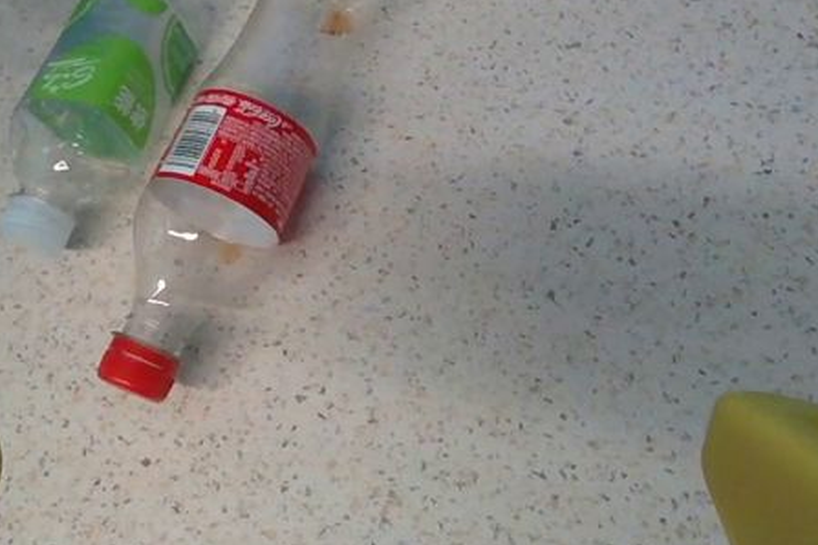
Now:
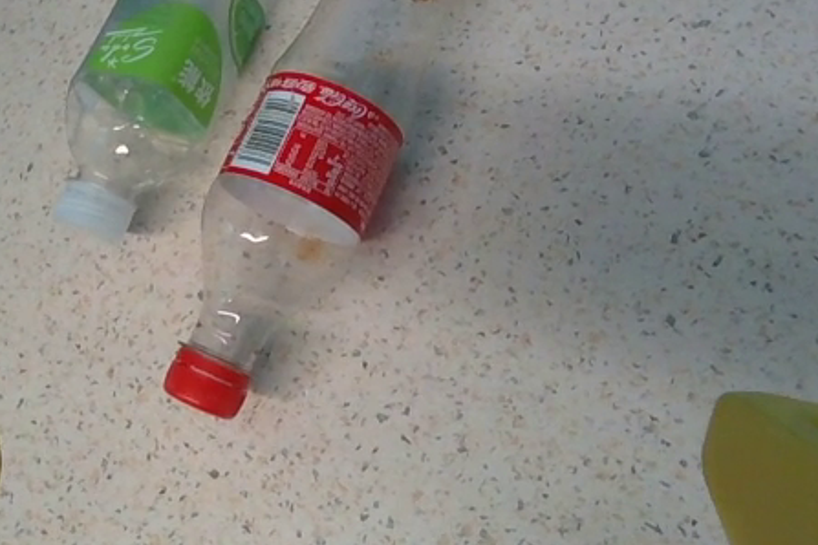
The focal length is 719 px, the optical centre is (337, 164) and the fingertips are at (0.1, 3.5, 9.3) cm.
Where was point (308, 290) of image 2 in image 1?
[234, 289]
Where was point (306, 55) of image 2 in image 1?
[228, 76]
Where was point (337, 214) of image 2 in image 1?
[255, 211]
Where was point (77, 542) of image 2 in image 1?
[14, 537]
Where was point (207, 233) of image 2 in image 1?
[140, 242]
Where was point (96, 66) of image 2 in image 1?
[38, 93]
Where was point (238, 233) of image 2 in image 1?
[168, 234]
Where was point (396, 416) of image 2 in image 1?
[313, 396]
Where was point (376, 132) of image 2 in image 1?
[289, 140]
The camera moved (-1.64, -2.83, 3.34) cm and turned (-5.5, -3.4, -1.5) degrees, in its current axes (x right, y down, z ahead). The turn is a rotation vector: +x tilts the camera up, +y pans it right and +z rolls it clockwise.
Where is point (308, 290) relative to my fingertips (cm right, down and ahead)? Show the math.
Same point in image 1: (234, 289)
Lens distortion: small
Without the rotation = (234, 289) rotated by (5.5, 3.4, 1.5) degrees = (276, 216)
Parallax in y = 216 - 290 = -74 px
Pixels from centre = 216 - 164 = 52 px
Depth = (focal length * move down - pixels from centre * move ahead) / parallax = (719 * (-2.83) - 52 * 3.34) / (-74) = (-2034.77 - 173.68) / (-74) = -2208.45 / (-74) = 29.8 cm
Right of the camera = (x - centre x) * depth / focal length = (308 - 337) * 29.8 / 719 = -1.2 cm
Down from the camera = (y - centre y) * depth / focal length = (290 - 164) * 29.8 / 719 = 5.2 cm
From the fingertips = (right, down, depth) - fingertips = (-1.2, 5.2, 29.8) - (0.1, 3.5, 9.3) = (-1.3, 1.7, 20.5) cm
Between the fingers? no
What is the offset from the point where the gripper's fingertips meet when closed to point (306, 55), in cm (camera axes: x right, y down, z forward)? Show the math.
Same point in image 1: (228, 76)
Lens distortion: small
Without the rotation = (228, 76) rotated by (5.5, 3.4, 1.5) degrees = (273, 3)
Parallax in y = 3 - 55 = -52 px
Pixels from centre = 3 - 164 = -161 px
Depth = (focal length * move down - pixels from centre * move ahead) / parallax = (719 * (-2.83) - (-161) * 3.34) / (-52) = (-2034.77 - (-537.74)) / (-52) = -1497.03 / (-52) = 28.8 cm
Right of the camera = (x - centre x) * depth / focal length = (306 - 337) * 28.8 / 719 = -1.2 cm
Down from the camera = (y - centre y) * depth / focal length = (55 - 164) * 28.8 / 719 = -4.4 cm
From the fingertips = (right, down, depth) - fingertips = (-1.2, -4.4, 28.8) - (0.1, 3.5, 9.3) = (-1.3, -7.9, 19.5) cm
Between the fingers? no
